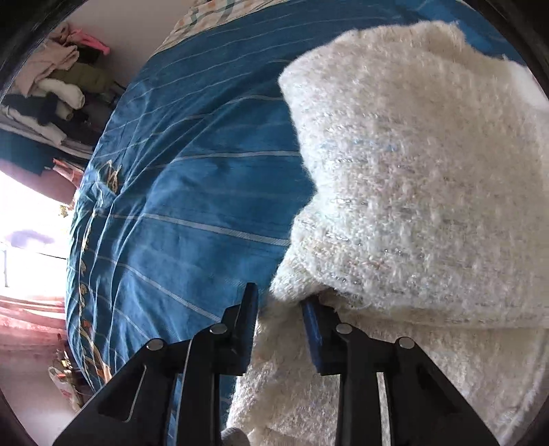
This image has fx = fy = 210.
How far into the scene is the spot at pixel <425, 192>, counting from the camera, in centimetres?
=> ~8.5 centimetres
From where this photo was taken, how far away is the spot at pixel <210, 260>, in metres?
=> ~0.158 metres
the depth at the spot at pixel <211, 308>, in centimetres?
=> ~14.8 centimetres
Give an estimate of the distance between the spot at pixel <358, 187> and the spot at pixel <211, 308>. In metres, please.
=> ~0.131 metres
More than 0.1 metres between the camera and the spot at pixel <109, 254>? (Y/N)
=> Y
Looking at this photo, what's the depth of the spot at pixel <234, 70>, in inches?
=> ~8.1 inches
